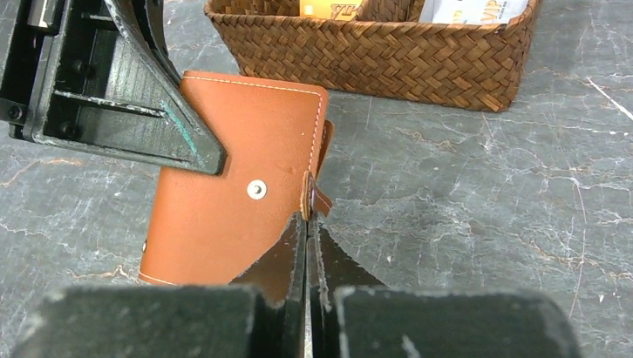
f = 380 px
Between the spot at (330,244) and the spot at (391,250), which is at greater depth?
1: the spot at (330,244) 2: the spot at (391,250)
2
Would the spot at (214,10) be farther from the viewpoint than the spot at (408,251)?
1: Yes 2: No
1
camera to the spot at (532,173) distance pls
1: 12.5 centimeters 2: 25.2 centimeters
2
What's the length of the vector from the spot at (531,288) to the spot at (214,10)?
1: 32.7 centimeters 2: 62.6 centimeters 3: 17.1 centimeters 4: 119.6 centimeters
1
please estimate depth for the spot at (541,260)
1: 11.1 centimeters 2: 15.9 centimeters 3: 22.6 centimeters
3
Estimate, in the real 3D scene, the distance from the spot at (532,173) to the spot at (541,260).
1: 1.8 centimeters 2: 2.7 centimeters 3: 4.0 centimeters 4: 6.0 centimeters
4
